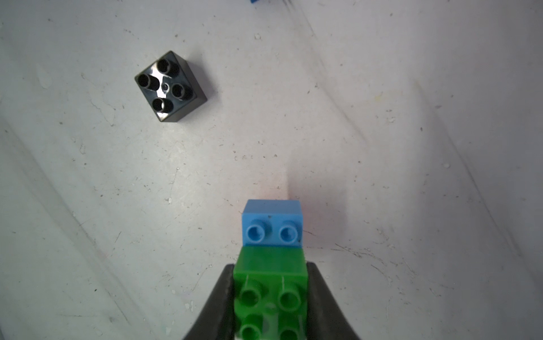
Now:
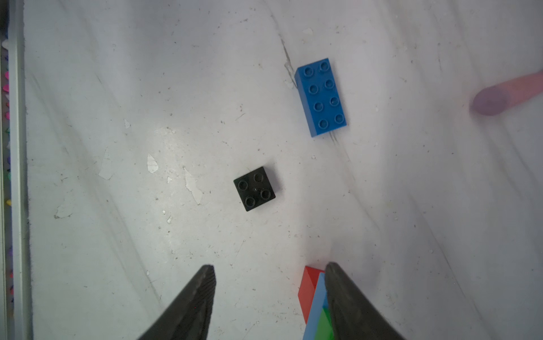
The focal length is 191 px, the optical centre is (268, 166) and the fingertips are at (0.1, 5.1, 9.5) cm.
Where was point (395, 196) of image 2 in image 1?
[390, 85]
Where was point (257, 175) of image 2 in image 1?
[162, 63]
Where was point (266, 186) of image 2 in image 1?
[178, 80]
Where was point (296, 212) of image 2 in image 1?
[241, 123]
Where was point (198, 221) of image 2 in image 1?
[117, 147]
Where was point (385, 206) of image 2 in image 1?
[374, 103]
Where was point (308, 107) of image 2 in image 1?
out of view
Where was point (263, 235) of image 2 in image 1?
[201, 160]
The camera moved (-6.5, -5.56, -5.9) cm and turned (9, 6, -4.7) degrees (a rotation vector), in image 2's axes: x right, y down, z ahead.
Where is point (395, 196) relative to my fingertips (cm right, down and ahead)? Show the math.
Match in image 1: (390, 85)
Lens distortion: small, but non-square pixels can throw off triangulation
Estimated depth ≈ 21.0 cm
Right of the camera ≈ 14.0 cm
Down from the camera ≈ 3.1 cm
Offset = (right, down, depth) - fingertips = (14.0, 3.1, 21.0) - (0.1, 5.1, 9.5) = (13.9, -2.0, 11.5) cm
Between the fingers? no
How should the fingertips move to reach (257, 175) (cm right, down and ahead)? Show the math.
Match in image 1: (162, 63)
Lens distortion: small
Without the rotation = (162, 63) rotated by (-9, -6, 4.7) degrees = (151, 85)
Parallax in x = 151 - 257 = -106 px
Pixels from centre = 151 - 268 = -117 px
Depth = (focal length · move right - pixels from centre · move ahead) / parallax = (191 · (-6.5) - (-117) · (-5.9)) / (-106) = (-1241.5 - 690.3) / (-106) = -1931.8 / (-106) = 18.2 cm
Right of the camera = (x - centre x) · depth / focal length = (257 - 268) · 18.2 / 191 = -1.0 cm
Down from the camera = (y - centre y) · depth / focal length = (175 - 166) · 18.2 / 191 = 0.9 cm
Offset = (right, down, depth) - fingertips = (-1.0, 0.9, 18.2) - (0.1, 5.1, 9.5) = (-1.1, -4.2, 8.7) cm
Between the fingers? no
